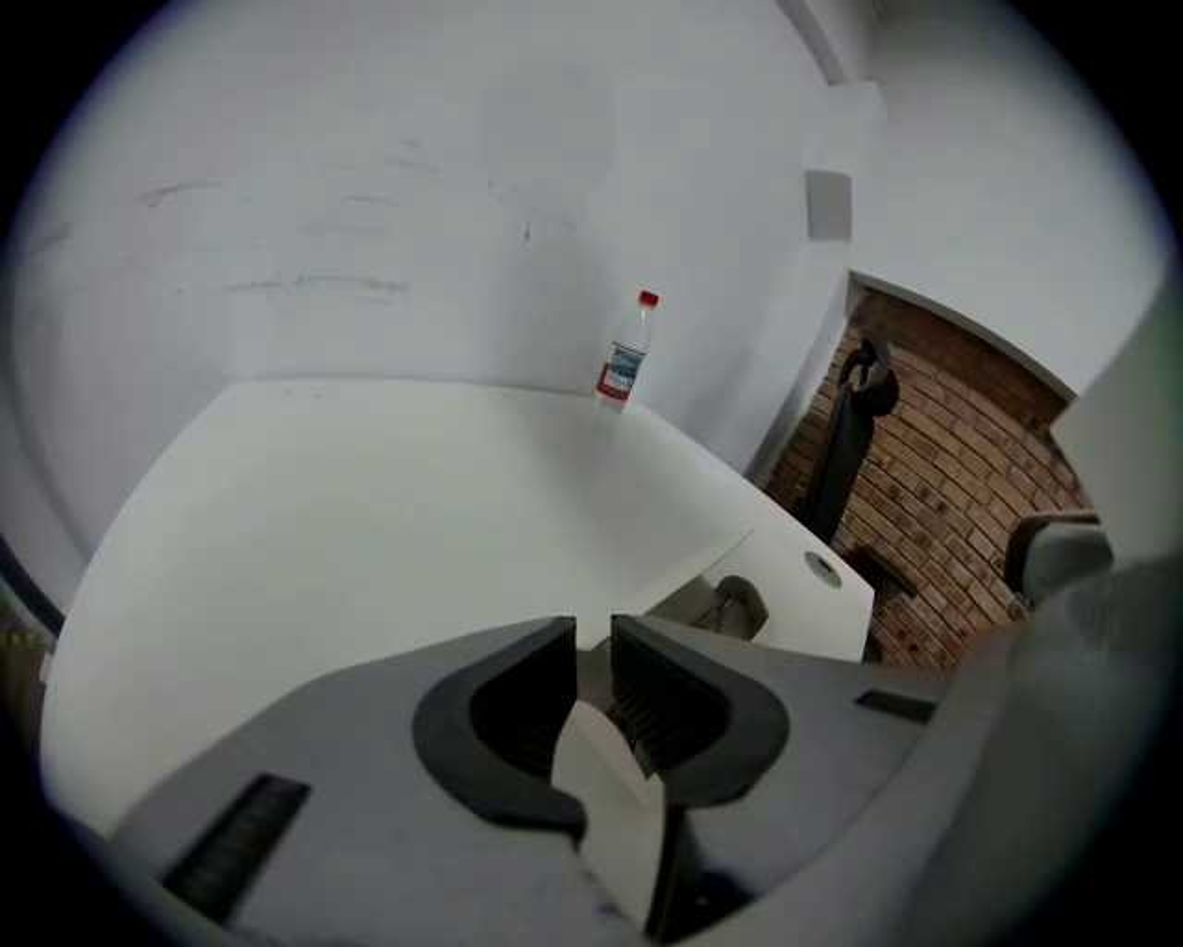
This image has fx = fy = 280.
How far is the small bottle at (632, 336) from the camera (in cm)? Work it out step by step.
Real size: about 21.1 cm
Endpoints: (607, 405), (649, 292)
Size in pixels = sqrt((649 - 607)^2 + (405 - 292)^2) = 121 px
Depth = focal length * real size / size in pixels = 280 * 21.1 / 121 = 48.8 cm
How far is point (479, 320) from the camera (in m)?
0.395
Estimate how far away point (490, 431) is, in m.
0.330
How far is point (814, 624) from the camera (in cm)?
21.5
